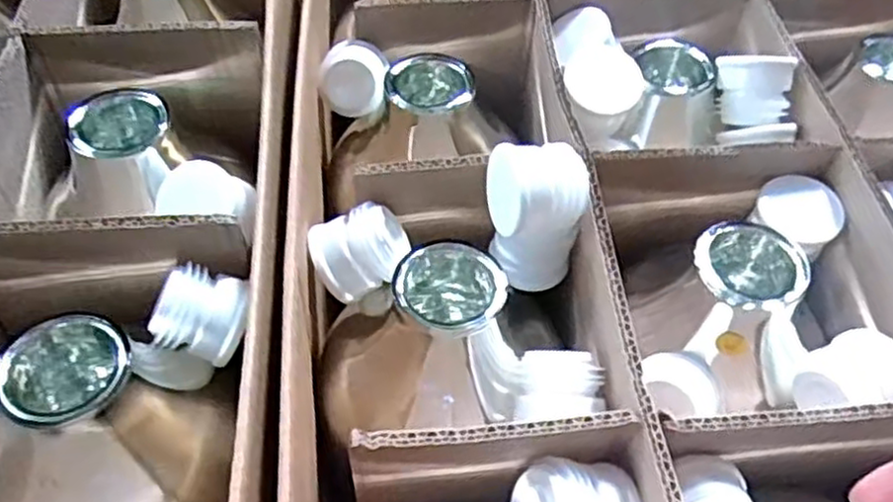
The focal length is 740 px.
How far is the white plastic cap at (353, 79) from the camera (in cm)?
46.6
